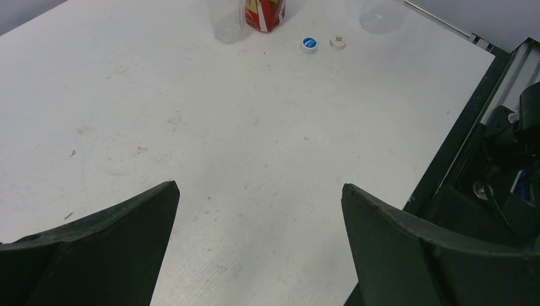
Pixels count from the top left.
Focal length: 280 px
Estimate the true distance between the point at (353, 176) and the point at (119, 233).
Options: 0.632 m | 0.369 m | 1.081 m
0.369 m
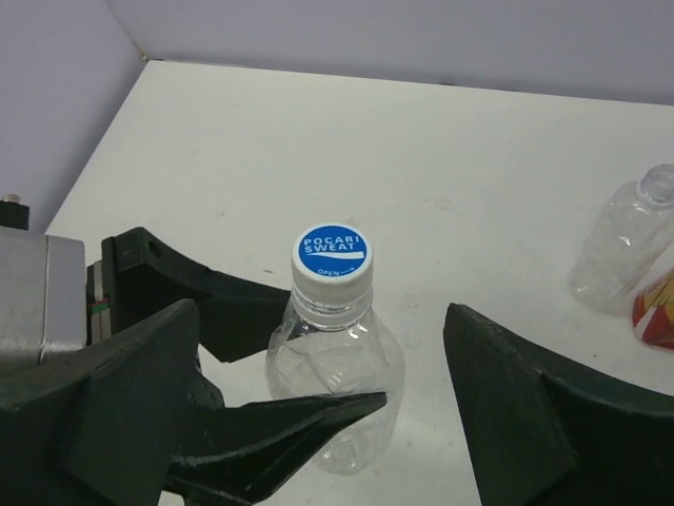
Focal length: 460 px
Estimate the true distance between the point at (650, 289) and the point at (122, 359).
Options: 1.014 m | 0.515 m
0.515 m
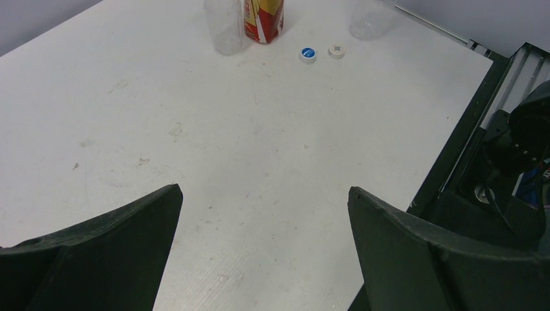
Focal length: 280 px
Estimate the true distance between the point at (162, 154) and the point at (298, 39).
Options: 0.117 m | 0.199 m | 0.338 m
0.338 m
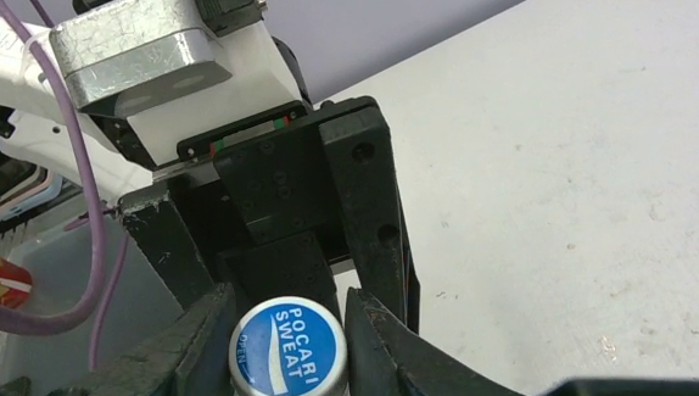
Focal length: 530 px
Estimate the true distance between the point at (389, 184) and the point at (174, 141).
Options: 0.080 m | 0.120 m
0.080 m
